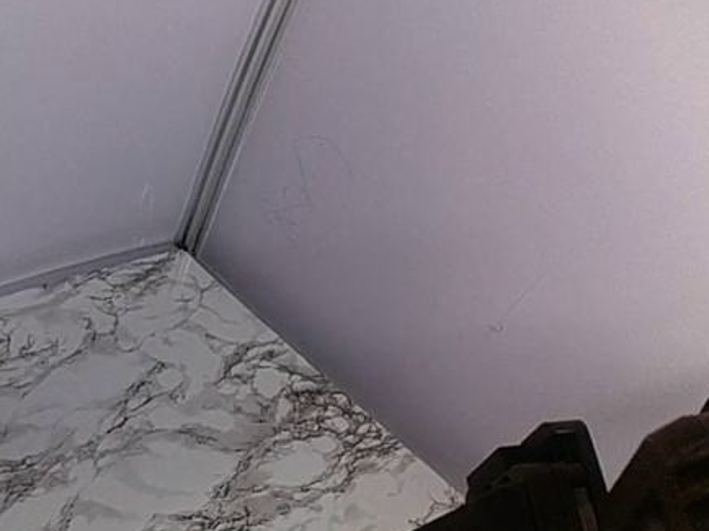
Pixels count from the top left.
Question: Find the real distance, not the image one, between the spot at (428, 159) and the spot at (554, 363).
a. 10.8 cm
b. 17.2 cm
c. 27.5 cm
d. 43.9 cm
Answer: c. 27.5 cm

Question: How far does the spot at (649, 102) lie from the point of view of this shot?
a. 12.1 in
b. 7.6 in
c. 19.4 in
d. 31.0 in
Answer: c. 19.4 in

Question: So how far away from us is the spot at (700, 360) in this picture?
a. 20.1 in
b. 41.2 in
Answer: a. 20.1 in

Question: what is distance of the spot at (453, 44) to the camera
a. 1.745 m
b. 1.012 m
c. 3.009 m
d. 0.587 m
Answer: d. 0.587 m

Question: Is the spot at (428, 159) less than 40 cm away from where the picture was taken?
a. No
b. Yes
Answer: a. No

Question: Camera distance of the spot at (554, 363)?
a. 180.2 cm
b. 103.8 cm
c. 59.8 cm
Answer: c. 59.8 cm

